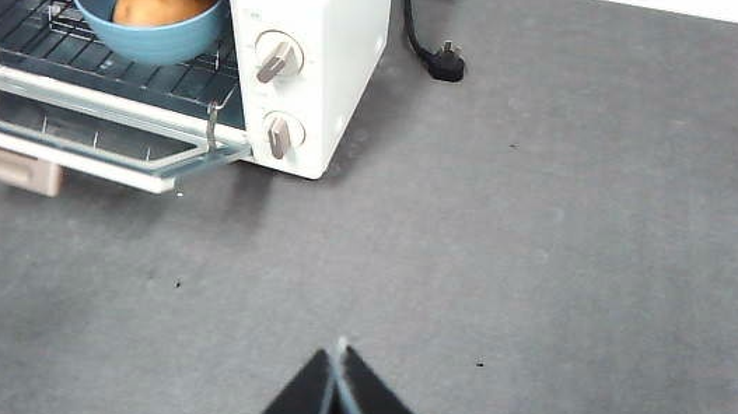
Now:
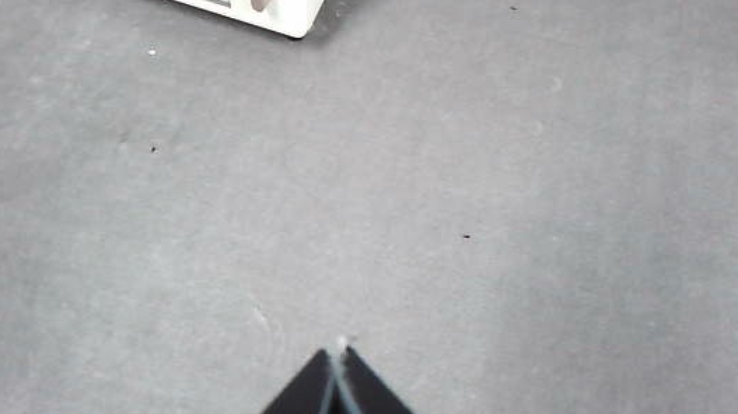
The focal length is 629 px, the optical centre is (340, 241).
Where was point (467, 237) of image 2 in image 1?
[480, 365]
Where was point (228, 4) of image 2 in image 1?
[251, 153]
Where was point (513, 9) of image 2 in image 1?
[512, 146]
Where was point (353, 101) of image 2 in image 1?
[366, 234]
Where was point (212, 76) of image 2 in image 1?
[234, 214]
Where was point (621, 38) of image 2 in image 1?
[616, 170]
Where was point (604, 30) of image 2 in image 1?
[600, 163]
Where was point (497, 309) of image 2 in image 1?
out of view
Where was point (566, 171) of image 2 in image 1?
[574, 298]
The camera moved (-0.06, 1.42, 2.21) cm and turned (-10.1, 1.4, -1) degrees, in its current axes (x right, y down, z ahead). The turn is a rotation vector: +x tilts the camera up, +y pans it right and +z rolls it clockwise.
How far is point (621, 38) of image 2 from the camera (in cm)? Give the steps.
Match in image 1: (616, 170)
Lens distortion: small
Without the rotation = (616, 170) rotated by (10.1, -1.4, 1) degrees = (609, 61)
Shift in y = 61 - 38 = 23 px
Pixels from centre = 61 - 241 = -180 px
Depth = (focal length × move down - pixels from centre × move ahead) / shift = (629 × 1.42 - (-180) × 2.21) / 23 = (893.18 - (-397.8)) / 23 = 1290.98 / 23 = 56.1 cm
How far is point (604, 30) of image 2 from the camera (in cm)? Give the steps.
Match in image 1: (600, 163)
Lens distortion: small
Without the rotation = (600, 163) rotated by (10.1, -1.4, 1) degrees = (594, 53)
Shift in y = 53 - 30 = 23 px
Pixels from centre = 53 - 241 = -188 px
Depth = (focal length × move down - pixels from centre × move ahead) / shift = (629 × 1.42 - (-188) × 2.21) / 23 = (893.18 - (-415.48)) / 23 = 1308.66 / 23 = 56.9 cm
